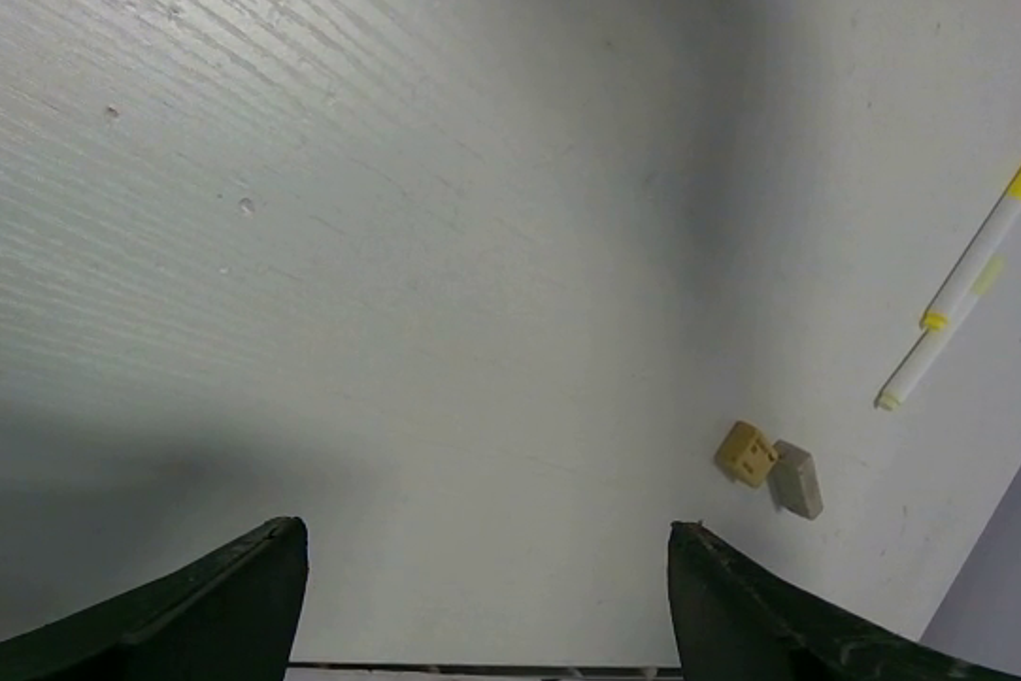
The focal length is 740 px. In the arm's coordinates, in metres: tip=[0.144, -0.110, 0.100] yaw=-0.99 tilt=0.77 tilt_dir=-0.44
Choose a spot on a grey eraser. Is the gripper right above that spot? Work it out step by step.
Grey eraser: at (797, 478)
Where the gripper would land: (291, 390)
Gap right in the image: about 0.255 m
Gap up in the image: about -0.117 m
Image right, in the arm's axes = (cos(yaw), sin(yaw)) = (cos(-0.99), sin(-0.99)) = (0.549, -0.836)
Image up, in the arm's axes = (-sin(yaw), cos(yaw)) = (0.836, 0.549)
Move = gap right * image right + gap up * image up = 0.255 * (0.549, -0.836) + (-0.117) * (0.836, 0.549) = (0.042, -0.277) m
Goal = tip + move = (0.144, -0.110) + (0.042, -0.277) = (0.186, -0.387) m
Length of the move = sqrt(0.042^2 + (-0.277)^2) = 0.280 m
Lined up (within 0.02 m)? 0.280 >= 0.02, so no
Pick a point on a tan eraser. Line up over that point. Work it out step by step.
Tan eraser: at (744, 451)
Where the gripper would land: (291, 390)
Gap right in the image: about 0.210 m
Gap up in the image: about -0.088 m
Image right, in the arm's axes = (cos(yaw), sin(yaw)) = (cos(-0.99), sin(-0.99)) = (0.549, -0.836)
Image up, in the arm's axes = (-sin(yaw), cos(yaw)) = (0.836, 0.549)
Move = gap right * image right + gap up * image up = 0.210 * (0.549, -0.836) + (-0.088) * (0.836, 0.549) = (0.042, -0.224) m
Goal = tip + move = (0.144, -0.110) + (0.042, -0.224) = (0.186, -0.334) m
Length of the move = sqrt(0.042^2 + (-0.224)^2) = 0.228 m
Lined up before moving (within 0.02 m)? 0.228 >= 0.02, so no
